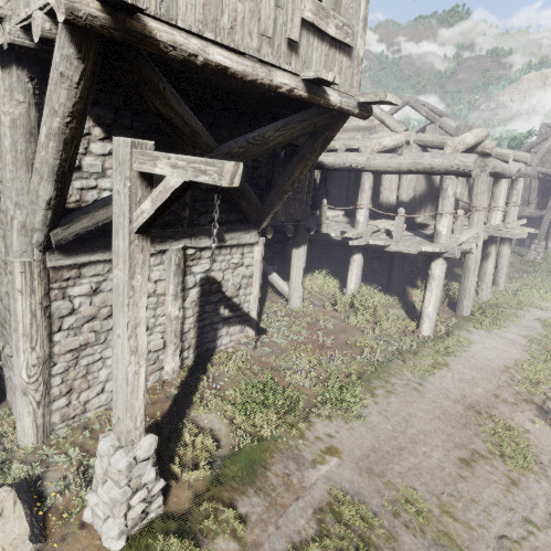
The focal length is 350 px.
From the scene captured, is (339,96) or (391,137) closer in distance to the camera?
(339,96)

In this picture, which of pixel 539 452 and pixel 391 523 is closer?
pixel 391 523

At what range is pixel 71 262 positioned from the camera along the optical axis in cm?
527

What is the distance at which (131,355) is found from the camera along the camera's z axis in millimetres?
3937

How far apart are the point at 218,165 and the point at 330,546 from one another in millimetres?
4566

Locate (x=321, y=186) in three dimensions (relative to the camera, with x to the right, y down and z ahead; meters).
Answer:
(1.86, -3.73, 14.66)

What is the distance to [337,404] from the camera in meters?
6.55

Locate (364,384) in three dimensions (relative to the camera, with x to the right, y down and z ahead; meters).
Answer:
(1.84, 2.27, 7.68)

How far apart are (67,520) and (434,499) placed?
196 inches

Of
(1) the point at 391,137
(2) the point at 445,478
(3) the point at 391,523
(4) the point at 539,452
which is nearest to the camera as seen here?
(3) the point at 391,523

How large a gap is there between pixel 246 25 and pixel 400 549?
6619 mm

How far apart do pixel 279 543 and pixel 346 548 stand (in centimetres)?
80

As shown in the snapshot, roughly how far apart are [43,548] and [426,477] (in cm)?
525

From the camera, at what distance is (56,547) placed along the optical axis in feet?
14.1

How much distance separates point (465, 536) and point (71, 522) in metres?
5.08

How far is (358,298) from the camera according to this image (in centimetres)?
1111

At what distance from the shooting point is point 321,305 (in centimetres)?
1159

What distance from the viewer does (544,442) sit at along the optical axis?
21.4 ft

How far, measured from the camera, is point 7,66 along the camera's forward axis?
411 cm

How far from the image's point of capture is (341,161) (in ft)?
37.8

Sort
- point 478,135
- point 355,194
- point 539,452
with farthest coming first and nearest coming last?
1. point 355,194
2. point 478,135
3. point 539,452

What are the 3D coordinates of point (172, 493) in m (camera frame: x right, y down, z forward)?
(-1.49, 3.11, 5.09)

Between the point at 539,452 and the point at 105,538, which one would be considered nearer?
the point at 105,538
